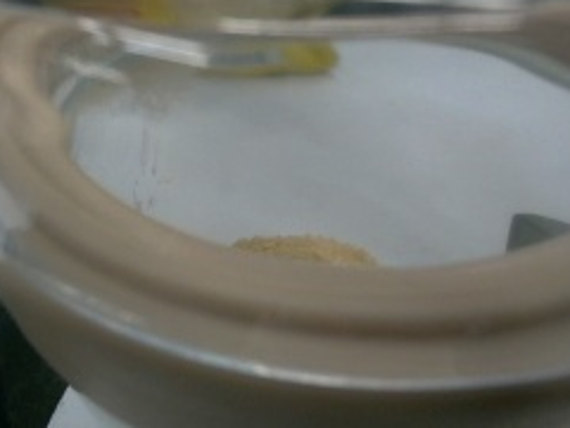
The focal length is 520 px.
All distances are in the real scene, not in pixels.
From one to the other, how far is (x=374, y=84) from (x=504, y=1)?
0.335ft

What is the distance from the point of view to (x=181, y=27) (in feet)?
0.860

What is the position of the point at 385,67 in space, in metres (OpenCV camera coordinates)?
(0.049, -0.071, 0.255)

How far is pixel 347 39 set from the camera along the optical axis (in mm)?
267

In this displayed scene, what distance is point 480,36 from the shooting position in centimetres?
27.0

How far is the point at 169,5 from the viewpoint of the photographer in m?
0.268

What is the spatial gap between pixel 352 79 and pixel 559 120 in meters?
0.096

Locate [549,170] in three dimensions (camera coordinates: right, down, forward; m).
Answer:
(0.112, -0.019, 0.223)

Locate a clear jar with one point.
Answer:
(328, 326)

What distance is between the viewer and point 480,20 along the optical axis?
27.7 centimetres

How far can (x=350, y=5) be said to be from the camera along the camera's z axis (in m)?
0.280

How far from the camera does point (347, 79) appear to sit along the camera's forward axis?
9.80 inches

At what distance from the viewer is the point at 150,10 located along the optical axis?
26.6 cm
